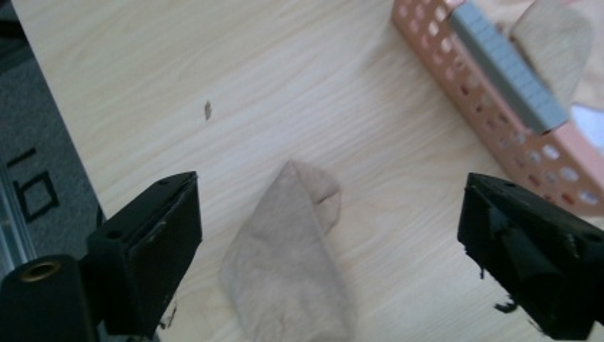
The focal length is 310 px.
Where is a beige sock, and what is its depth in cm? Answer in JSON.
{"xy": [282, 281], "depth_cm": 22.4}
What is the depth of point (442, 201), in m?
0.225
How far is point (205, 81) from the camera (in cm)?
25.5
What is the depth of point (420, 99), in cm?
23.9
